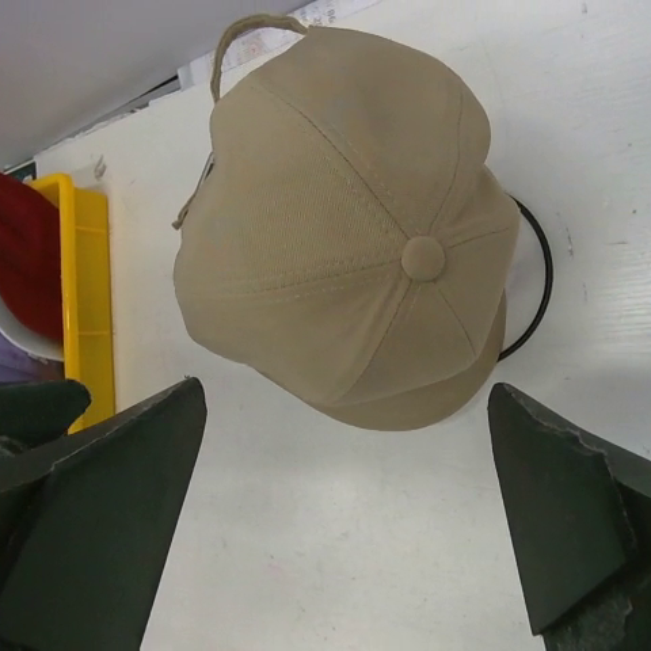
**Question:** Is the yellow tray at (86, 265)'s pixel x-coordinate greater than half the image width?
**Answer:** no

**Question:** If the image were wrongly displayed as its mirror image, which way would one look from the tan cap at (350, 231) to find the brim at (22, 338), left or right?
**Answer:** right

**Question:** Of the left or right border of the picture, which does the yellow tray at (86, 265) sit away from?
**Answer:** right

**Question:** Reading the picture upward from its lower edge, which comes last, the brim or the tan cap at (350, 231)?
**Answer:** the tan cap

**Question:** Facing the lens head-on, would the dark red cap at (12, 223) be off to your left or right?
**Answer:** right

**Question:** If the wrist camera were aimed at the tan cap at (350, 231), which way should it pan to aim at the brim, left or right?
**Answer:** left

